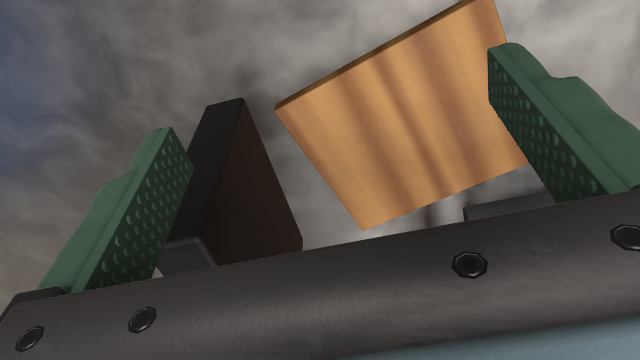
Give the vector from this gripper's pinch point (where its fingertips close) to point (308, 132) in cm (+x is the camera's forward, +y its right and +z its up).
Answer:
(20.5, -1.2, 1.6)

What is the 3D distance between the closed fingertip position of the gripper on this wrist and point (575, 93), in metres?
0.077

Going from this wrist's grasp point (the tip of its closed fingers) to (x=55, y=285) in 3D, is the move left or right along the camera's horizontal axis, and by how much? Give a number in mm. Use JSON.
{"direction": "left", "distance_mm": 64}

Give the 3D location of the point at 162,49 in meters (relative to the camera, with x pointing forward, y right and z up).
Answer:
(0.326, -0.121, 0.101)

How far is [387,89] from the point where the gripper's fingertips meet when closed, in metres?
0.193

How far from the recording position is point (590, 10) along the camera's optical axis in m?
0.308

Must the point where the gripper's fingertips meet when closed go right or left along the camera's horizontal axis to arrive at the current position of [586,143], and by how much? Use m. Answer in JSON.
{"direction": "right", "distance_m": 0.054}

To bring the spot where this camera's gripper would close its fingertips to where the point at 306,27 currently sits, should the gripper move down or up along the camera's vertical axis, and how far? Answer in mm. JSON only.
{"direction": "up", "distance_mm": 90}

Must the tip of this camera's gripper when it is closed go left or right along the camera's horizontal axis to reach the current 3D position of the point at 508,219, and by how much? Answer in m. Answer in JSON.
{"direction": "right", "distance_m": 0.026}

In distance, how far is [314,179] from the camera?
40.4 cm

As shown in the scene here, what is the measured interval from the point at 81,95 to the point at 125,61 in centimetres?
5.3

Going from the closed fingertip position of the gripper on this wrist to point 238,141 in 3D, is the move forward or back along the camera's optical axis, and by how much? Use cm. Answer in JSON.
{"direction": "forward", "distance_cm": 9.7}

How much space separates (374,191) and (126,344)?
34.1cm

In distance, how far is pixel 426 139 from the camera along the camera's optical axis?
0.360 m

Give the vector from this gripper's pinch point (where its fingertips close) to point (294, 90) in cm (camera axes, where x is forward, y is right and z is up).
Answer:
(19.6, -2.3, 5.0)

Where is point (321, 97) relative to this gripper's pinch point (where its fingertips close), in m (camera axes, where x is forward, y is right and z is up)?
(0.185, -0.001, 0.042)

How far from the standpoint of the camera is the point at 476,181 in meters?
0.388

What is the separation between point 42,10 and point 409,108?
0.284m

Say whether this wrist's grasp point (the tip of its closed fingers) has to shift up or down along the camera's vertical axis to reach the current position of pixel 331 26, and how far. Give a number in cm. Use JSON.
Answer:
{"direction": "up", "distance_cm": 9.1}

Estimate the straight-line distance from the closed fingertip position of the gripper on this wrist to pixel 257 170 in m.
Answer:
0.130
